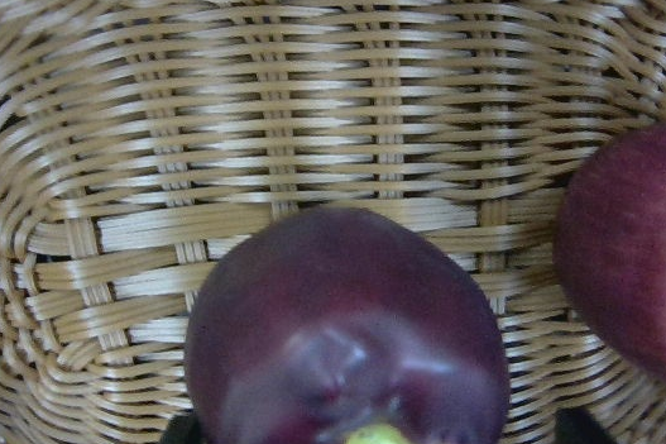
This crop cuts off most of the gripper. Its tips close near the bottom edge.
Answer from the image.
the red apple at x=659, y=253 lateral side relative to the gripper: right
lateral move to align with the dark maroon apple at x=350, y=354: left by 0.3 in
vertical end effector jog to the red apple at x=659, y=253 in wrist frame: up by 2.0 in
